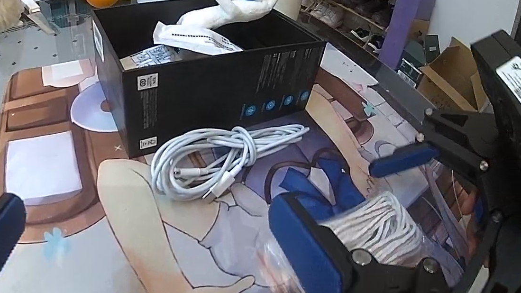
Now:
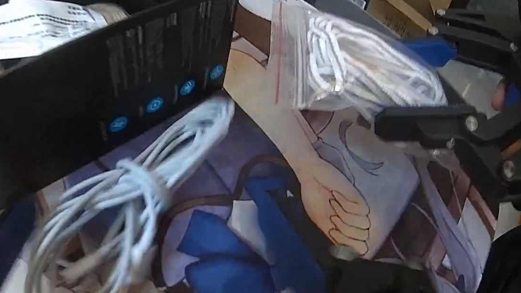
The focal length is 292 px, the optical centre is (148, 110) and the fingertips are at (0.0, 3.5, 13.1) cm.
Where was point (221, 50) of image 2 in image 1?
[309, 82]
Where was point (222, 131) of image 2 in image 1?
[304, 130]
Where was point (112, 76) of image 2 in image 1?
[260, 77]
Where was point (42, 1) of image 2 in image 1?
[206, 29]
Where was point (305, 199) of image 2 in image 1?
[352, 176]
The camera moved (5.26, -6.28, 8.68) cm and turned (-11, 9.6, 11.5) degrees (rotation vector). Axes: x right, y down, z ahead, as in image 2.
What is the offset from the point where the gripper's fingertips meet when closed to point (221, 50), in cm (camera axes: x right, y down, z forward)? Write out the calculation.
Match in image 1: (309, 82)
Lens distortion: too large to triangulate
Depth ≈ 15.1 cm
Right of the camera ≈ 4.0 cm
Down from the camera ≈ -3.2 cm
From the fingertips = (right, down, depth) - fingertips = (4.0, -3.2, 15.1) - (0.0, 3.5, 13.1) = (4.0, -6.7, 2.0) cm
Between the fingers? no
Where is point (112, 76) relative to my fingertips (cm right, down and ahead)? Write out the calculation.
Match in image 1: (260, 77)
Lens distortion: too large to triangulate
Depth ≈ 11.7 cm
Right of the camera = (x - centre x) × depth / focal length = (112 - 148) × 11.7 / 292 = -1.4 cm
Down from the camera = (y - centre y) × depth / focal length = (76 - 110) × 11.7 / 292 = -1.4 cm
From the fingertips = (right, down, depth) - fingertips = (-1.4, -1.4, 11.7) - (0.0, 3.5, 13.1) = (-1.4, -4.9, -1.4) cm
Between the fingers? no
